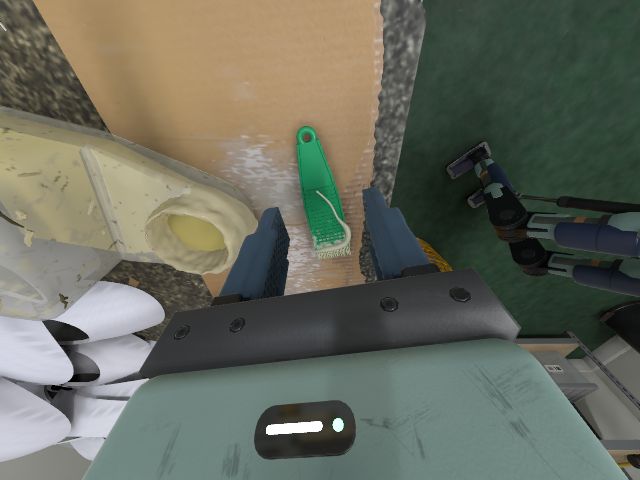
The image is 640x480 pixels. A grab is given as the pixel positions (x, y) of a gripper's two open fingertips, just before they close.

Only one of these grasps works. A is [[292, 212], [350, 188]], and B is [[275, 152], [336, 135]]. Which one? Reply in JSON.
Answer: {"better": "A", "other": "off_balance"}

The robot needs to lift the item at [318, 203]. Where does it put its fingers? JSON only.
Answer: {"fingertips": [[292, 208], [352, 195]]}

